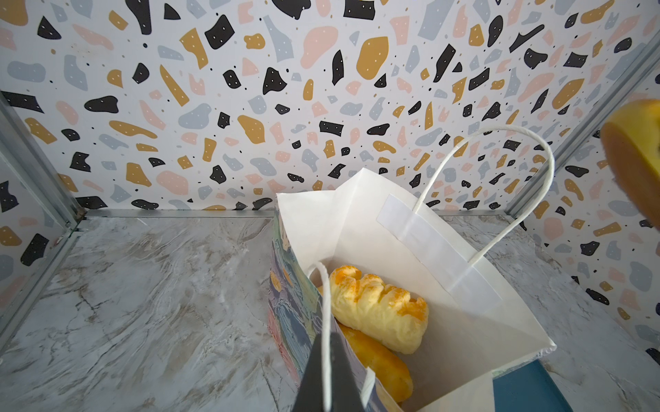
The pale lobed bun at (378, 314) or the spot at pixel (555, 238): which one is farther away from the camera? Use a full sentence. Between the pale lobed bun at (378, 314) and the spot at pixel (555, 238), the object deeper in the scene is the spot at pixel (555, 238).
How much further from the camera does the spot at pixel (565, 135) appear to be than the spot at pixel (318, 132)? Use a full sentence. The spot at pixel (565, 135) is more remote from the camera than the spot at pixel (318, 132) by 139 millimetres.
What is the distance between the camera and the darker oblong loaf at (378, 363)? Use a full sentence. In this image, the depth of the darker oblong loaf at (378, 363) is roughly 216 millimetres.
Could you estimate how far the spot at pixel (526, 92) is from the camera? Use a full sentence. The camera sees the spot at pixel (526, 92) at a depth of 522 millimetres.
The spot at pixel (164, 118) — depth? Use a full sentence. The spot at pixel (164, 118) lies at roughly 412 millimetres from the camera.
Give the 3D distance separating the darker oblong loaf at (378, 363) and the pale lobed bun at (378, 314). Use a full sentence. Measured in 3D, the distance from the darker oblong loaf at (378, 363) to the pale lobed bun at (378, 314) is 40 millimetres.
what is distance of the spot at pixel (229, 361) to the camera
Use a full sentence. The spot at pixel (229, 361) is at a depth of 341 millimetres.
